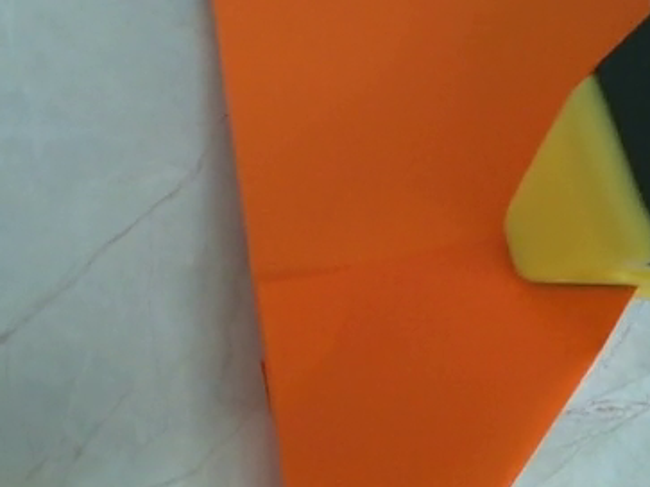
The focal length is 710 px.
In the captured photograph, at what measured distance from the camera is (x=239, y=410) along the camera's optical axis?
0.17 metres

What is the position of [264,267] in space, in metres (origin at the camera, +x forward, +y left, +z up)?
(0.166, 0.014, -0.006)

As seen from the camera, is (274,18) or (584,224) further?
(274,18)

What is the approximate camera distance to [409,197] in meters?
0.16

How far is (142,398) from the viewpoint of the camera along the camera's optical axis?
162mm

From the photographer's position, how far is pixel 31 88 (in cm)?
17.0

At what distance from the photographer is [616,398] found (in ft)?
0.70

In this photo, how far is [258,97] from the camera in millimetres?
178

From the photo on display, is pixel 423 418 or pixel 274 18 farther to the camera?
pixel 274 18

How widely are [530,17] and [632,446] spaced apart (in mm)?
136

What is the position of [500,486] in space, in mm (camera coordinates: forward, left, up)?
(139, -36, -49)

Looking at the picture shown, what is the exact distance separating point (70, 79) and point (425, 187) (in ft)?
0.29

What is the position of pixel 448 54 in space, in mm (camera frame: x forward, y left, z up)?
(167, -30, 45)

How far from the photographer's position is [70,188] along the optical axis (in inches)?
6.60

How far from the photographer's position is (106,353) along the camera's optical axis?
0.16 meters

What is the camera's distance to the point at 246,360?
0.568 ft

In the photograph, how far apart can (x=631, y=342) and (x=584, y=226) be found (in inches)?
4.80

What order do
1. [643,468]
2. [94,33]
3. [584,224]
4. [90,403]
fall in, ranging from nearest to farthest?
[584,224] → [90,403] → [94,33] → [643,468]

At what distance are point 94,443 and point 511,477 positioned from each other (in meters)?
0.09

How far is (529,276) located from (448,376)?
2.7 centimetres

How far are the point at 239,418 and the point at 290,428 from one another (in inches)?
0.82

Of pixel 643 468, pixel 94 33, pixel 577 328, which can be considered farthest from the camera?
pixel 643 468

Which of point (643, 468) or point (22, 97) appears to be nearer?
point (22, 97)
